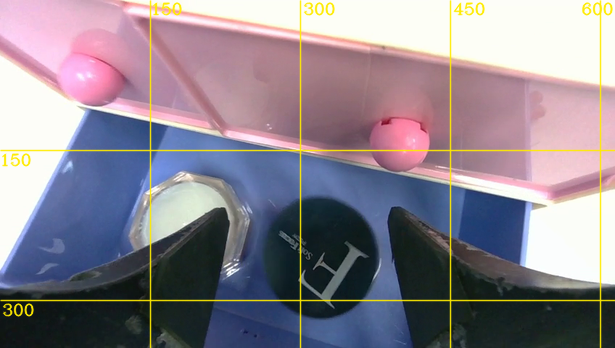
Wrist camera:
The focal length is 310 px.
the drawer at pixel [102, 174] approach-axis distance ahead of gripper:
34 millimeters
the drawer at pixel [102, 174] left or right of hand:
left
